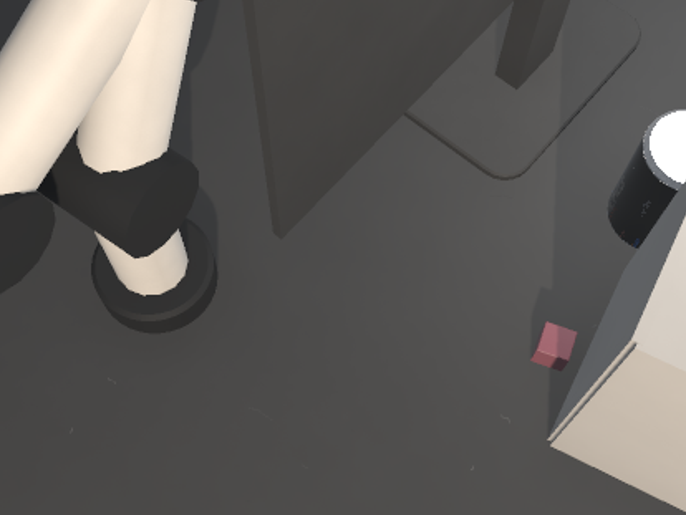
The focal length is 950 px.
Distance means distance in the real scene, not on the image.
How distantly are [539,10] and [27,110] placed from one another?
16.50 inches

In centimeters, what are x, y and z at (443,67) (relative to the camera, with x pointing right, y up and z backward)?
(7.8, 14.6, -75.3)

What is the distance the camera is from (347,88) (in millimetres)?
626

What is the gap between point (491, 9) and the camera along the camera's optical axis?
76.0 cm

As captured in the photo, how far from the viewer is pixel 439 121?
85.5 cm

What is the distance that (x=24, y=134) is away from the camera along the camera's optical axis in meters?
0.555

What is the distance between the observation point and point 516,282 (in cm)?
80.1

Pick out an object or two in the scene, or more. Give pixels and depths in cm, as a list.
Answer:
- block [554,346]: 74.8 cm

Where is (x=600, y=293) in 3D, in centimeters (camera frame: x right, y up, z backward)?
(21.6, -3.1, -79.7)

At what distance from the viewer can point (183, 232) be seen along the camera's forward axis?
0.779 m

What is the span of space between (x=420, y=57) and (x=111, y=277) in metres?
0.293

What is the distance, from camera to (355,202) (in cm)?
83.1

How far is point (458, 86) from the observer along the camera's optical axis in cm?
87.1
